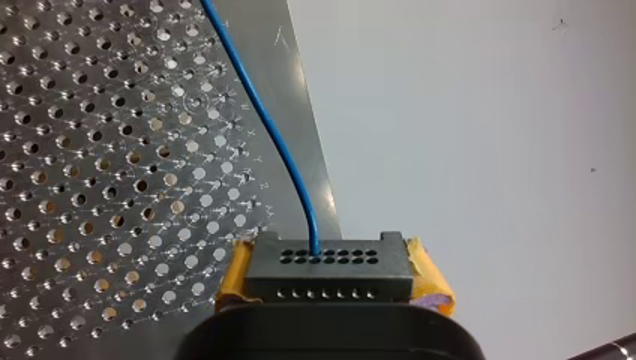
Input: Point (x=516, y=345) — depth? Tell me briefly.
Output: The camera is separated from point (x=516, y=345) by 17.1 inches.
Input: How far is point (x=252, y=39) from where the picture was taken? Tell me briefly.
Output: The camera sees point (x=252, y=39) at a depth of 13.0 inches.
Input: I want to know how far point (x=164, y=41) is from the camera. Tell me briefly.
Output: In this image, the depth of point (x=164, y=41) is roughly 12.5 inches.
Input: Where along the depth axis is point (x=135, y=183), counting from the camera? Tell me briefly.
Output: From where the picture was taken, point (x=135, y=183) is about 12.3 inches away.
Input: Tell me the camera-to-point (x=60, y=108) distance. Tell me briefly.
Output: The depth of point (x=60, y=108) is 11.9 inches.
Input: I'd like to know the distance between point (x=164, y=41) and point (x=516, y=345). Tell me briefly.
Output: A straight line from point (x=164, y=41) to point (x=516, y=345) would be 16.0 inches long.
